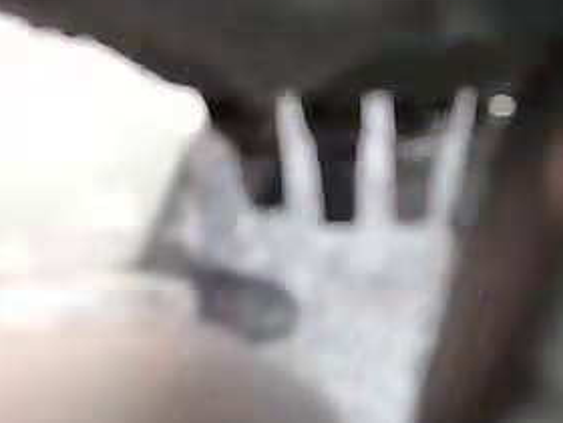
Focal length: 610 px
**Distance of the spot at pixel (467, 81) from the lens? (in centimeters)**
About 7.7 centimeters

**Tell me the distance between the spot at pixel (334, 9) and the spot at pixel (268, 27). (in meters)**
About 0.009 meters

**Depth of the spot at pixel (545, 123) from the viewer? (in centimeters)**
About 6.8 centimeters

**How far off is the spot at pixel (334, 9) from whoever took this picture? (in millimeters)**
About 72 millimeters

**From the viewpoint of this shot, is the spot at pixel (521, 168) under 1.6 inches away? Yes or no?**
No

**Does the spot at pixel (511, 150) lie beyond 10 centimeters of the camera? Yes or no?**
No

